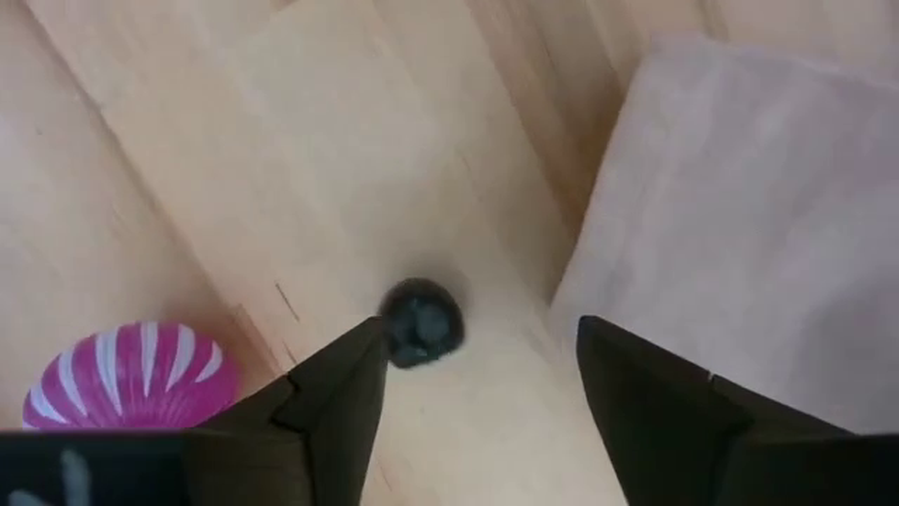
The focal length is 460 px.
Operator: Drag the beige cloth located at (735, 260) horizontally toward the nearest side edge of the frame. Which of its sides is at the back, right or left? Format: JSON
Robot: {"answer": "left"}
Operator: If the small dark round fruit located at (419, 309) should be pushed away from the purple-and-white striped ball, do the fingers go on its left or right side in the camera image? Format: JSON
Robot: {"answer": "left"}
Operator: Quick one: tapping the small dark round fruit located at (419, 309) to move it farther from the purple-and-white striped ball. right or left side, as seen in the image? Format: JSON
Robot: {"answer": "left"}
